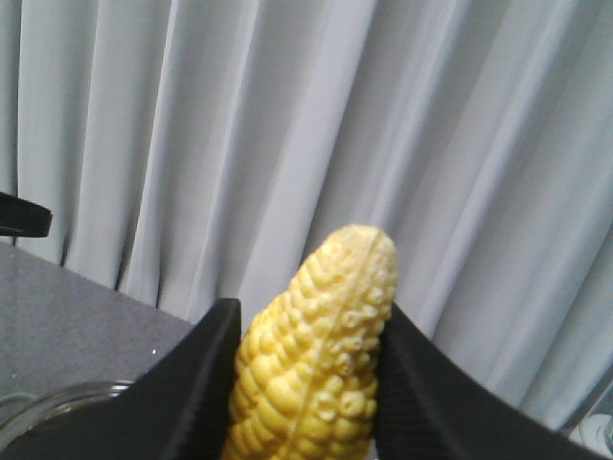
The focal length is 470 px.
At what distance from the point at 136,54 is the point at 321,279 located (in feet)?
2.447

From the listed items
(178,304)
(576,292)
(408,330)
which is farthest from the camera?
(178,304)

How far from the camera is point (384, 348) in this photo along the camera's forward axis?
10.0 centimetres

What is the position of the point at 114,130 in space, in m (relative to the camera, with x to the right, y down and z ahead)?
(-0.326, -0.140, 0.803)

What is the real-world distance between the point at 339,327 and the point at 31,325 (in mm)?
873

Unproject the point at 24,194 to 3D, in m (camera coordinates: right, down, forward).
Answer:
(-0.543, -0.039, 0.915)

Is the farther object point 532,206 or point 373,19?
point 532,206

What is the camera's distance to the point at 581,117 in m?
0.628

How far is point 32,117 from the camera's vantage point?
839mm

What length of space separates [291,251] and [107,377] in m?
0.348

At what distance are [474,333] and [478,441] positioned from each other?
2.544 ft

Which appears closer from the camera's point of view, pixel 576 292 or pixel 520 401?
pixel 576 292

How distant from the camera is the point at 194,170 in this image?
0.815 m

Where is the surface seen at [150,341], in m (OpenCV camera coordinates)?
(-0.278, 0.225, 0.843)

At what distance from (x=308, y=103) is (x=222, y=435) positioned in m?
0.629

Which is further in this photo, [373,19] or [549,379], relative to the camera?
[549,379]

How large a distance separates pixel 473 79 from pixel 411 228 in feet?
0.789

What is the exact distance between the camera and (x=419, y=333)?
10.0 cm

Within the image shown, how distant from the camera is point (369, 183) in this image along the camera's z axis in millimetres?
744

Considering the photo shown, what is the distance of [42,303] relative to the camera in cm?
86.4

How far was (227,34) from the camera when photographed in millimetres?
704

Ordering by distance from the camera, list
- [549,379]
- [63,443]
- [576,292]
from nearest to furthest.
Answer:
[63,443] < [576,292] < [549,379]

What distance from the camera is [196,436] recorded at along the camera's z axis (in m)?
0.072
